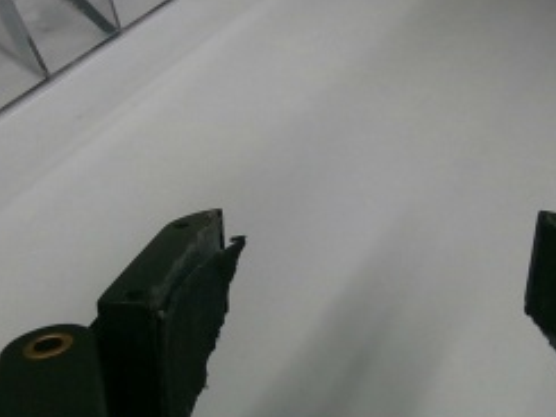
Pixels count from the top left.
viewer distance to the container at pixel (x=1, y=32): 0.202 metres
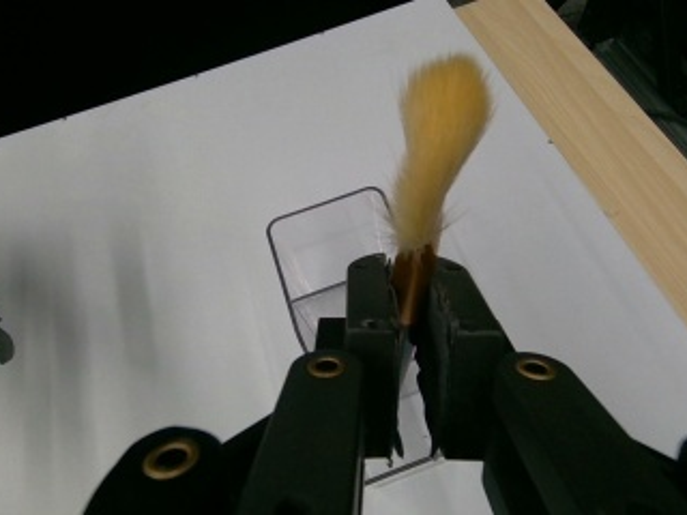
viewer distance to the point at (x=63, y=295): 0.352 metres
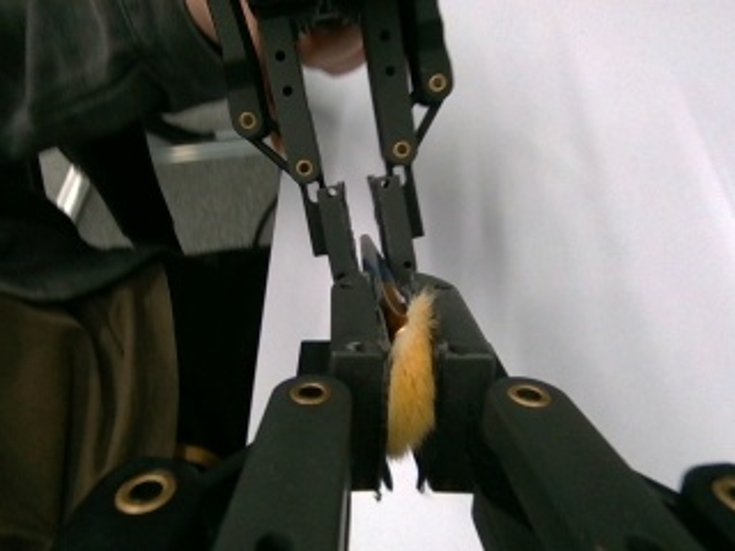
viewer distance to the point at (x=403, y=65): 0.157 metres
